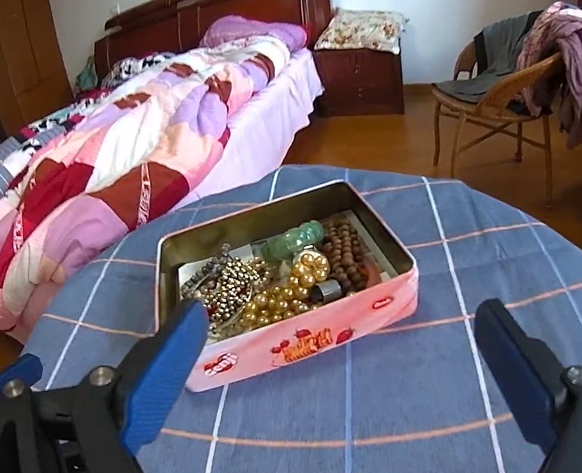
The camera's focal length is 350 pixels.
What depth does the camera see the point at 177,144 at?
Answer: 81.0 cm
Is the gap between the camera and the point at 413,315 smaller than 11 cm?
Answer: no
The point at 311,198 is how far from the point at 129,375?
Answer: 29.1 cm
